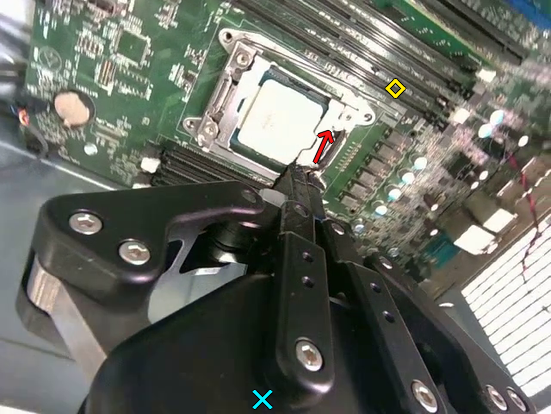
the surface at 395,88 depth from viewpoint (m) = 0.20
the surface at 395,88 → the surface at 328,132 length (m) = 0.05
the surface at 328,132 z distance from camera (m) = 0.21
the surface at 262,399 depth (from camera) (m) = 0.06
